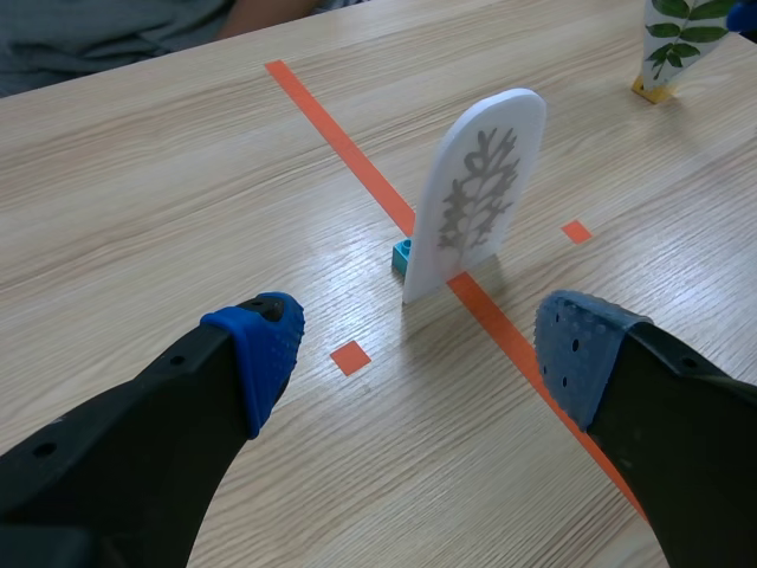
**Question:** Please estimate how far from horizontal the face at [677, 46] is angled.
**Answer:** 77 degrees

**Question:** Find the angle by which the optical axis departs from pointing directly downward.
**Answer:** 31 degrees

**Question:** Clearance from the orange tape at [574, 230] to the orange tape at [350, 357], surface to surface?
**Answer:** 7.5 in

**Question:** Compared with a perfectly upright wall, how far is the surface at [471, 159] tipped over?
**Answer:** 3 degrees

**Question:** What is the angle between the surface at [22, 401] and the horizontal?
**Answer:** 0 degrees

